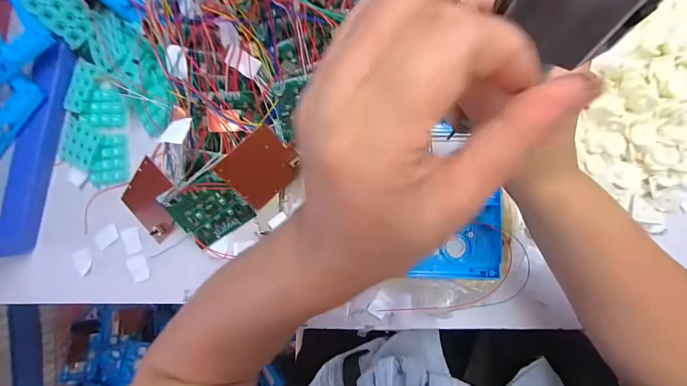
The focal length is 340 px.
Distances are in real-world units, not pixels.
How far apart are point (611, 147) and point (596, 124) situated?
28mm

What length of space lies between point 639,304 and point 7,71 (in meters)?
0.630

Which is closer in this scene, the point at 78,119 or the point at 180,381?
the point at 180,381

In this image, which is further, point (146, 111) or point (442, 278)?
point (146, 111)

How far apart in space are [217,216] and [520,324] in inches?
13.71

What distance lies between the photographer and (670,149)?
1.129ft

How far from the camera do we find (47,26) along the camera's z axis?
1.234 ft

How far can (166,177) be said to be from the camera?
380 millimetres

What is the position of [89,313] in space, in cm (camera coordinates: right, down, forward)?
(-77.2, 36.8, 103.8)

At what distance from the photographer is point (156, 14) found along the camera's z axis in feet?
0.999

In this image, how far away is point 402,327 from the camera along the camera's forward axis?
378 millimetres

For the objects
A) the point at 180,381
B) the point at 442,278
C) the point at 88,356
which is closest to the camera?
the point at 180,381

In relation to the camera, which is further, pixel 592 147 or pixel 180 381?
pixel 592 147

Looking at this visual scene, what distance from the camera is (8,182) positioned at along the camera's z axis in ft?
1.309

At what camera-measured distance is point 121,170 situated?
15.96 inches

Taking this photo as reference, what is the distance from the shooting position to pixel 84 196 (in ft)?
1.344

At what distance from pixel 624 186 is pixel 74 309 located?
4.299 ft

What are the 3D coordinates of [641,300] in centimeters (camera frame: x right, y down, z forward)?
(19.9, 7.2, 22.8)

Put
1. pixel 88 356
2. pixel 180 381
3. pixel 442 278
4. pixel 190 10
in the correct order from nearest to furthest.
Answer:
pixel 180 381, pixel 190 10, pixel 442 278, pixel 88 356

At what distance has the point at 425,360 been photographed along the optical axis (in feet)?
1.325

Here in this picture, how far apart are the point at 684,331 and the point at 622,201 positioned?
166 mm

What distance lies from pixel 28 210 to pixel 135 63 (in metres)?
0.221

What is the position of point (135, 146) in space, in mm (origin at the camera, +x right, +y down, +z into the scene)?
(-248, -56, 407)
